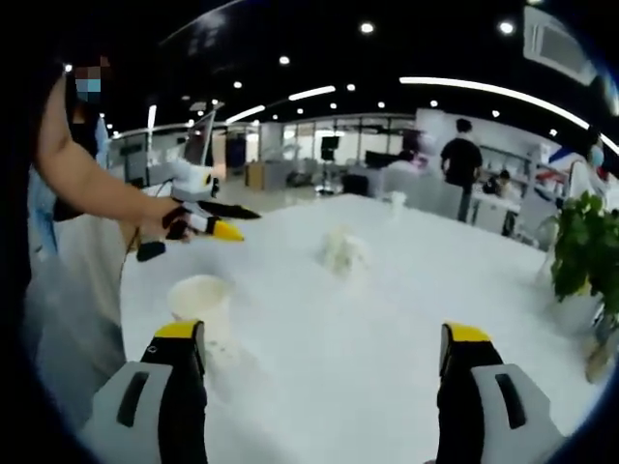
How far away from the viewer does pixel <409, 118> sit?
4.49 m.
How far is pixel <345, 238> from where the picture was taken?
0.40 m.
What's the range from the camera to pixel <394, 306>?
0.33 m.
